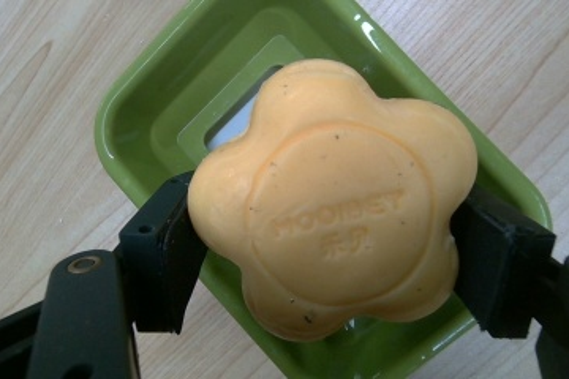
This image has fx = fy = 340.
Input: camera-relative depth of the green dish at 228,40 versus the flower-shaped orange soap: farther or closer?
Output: farther
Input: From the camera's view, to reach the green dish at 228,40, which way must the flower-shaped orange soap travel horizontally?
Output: left
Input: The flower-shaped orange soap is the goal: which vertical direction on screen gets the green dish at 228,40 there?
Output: down
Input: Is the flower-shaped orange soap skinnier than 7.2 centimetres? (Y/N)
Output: Y
